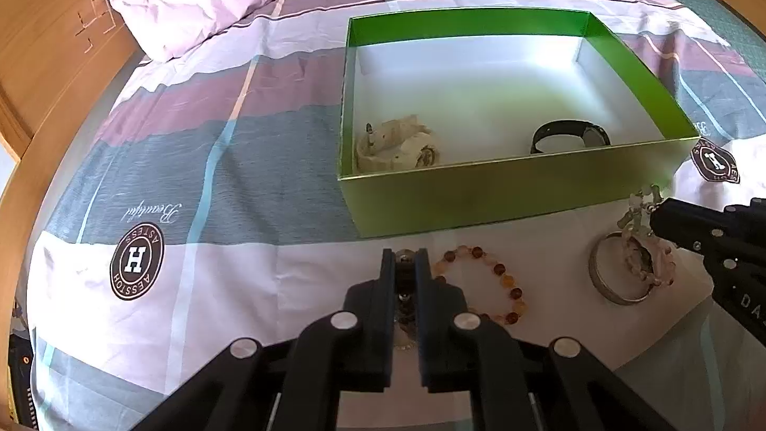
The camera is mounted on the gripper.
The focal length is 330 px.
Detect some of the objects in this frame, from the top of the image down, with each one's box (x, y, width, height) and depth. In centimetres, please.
- green box: [337, 7, 362, 230]; 34.2 cm
- beige scrunchie: [356, 115, 83, 58]; 22.8 cm
- black wristband: [530, 120, 80, 34]; 24.6 cm
- silver bangle: [588, 232, 66, 74]; 19.2 cm
- beaded bracelet: [432, 245, 95, 80]; 19.6 cm

